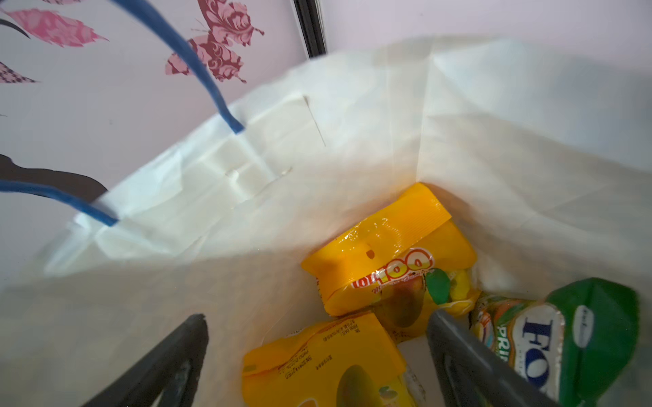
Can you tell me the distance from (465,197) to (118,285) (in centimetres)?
21.7

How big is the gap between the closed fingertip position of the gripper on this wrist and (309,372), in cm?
13.3

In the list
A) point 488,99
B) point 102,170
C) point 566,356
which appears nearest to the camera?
point 488,99

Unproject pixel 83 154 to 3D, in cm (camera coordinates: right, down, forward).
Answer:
(-37.7, -5.7, 37.0)

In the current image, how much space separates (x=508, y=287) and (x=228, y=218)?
0.783 feet

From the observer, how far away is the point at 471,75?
3.61 inches

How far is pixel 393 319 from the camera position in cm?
23.5

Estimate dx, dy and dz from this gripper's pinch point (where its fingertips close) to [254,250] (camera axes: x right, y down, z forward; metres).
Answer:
(-0.045, -0.011, 0.076)

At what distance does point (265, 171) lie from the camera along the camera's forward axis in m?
0.14

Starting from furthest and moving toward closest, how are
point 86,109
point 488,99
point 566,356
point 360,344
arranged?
point 86,109, point 360,344, point 566,356, point 488,99

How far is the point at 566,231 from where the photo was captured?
12.2 centimetres

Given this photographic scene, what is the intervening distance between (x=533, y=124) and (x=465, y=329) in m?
0.07

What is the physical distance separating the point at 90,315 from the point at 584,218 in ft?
0.76

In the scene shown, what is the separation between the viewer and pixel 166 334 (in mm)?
140

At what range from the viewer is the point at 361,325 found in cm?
20.0

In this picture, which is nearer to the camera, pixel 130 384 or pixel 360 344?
pixel 130 384

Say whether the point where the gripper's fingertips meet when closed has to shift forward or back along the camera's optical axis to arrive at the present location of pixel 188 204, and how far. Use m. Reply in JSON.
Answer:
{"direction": "forward", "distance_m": 0.024}

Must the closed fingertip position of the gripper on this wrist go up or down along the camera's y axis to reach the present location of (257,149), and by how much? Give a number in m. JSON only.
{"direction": "up", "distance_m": 0.072}

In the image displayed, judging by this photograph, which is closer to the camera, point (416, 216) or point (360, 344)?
point (416, 216)

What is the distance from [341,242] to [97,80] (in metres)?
0.41

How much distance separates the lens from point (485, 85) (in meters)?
0.09

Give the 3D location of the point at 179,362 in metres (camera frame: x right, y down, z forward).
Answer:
(-0.046, 0.054, 0.077)

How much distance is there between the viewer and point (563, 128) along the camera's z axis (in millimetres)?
76

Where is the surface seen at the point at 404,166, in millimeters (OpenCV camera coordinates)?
(68, -20, 177)

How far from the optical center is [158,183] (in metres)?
0.11

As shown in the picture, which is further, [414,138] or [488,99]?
[414,138]

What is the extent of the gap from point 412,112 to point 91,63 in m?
0.43
